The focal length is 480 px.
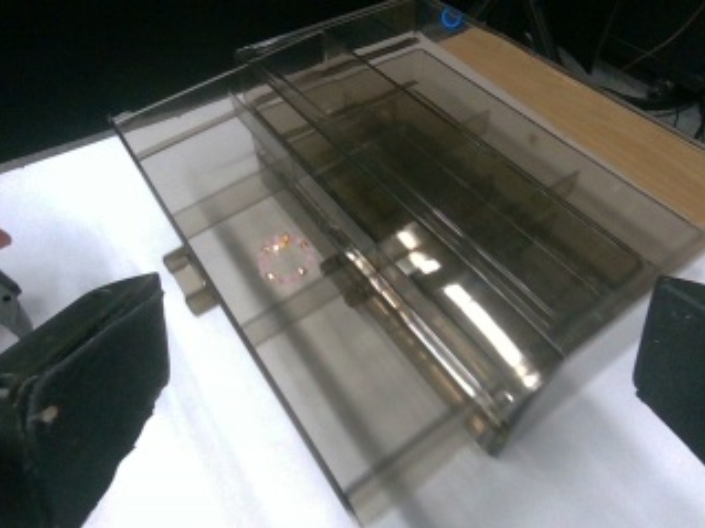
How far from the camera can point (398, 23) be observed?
309 mm

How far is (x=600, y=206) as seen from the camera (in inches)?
10.34

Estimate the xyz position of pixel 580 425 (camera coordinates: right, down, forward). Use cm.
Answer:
(11.3, 8.0, 23.8)

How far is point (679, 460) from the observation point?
0.227 m

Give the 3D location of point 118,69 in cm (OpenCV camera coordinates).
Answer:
(-64.2, -53.4, 130.9)

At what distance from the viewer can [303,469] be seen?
0.754ft

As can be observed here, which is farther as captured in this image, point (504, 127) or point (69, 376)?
point (504, 127)

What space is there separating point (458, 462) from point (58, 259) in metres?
0.278

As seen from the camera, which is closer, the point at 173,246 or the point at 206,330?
the point at 206,330

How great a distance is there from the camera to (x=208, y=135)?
288 mm

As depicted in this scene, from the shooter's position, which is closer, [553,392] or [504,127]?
[553,392]

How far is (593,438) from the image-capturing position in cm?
23.4

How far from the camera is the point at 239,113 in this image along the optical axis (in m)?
0.291

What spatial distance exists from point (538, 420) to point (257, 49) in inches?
9.87

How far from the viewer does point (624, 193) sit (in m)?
0.249

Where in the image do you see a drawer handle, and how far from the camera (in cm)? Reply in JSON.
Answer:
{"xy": [184, 277], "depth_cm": 20.1}

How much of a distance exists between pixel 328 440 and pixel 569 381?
0.129 meters

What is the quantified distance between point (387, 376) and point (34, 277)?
9.25 inches
